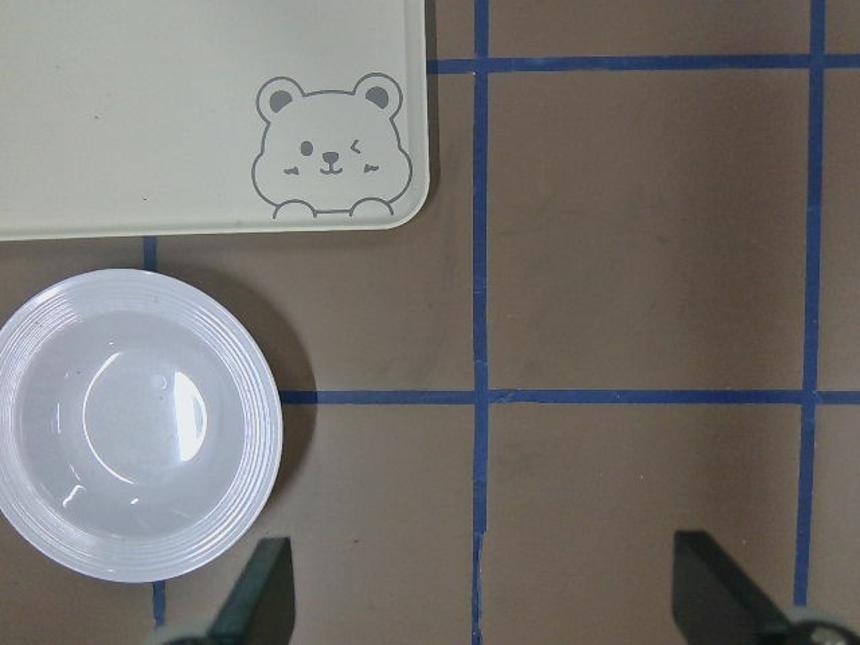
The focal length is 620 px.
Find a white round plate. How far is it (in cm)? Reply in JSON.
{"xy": [141, 426], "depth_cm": 46.1}
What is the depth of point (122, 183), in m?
0.452
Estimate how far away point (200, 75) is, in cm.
44.5
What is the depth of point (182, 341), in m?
0.444
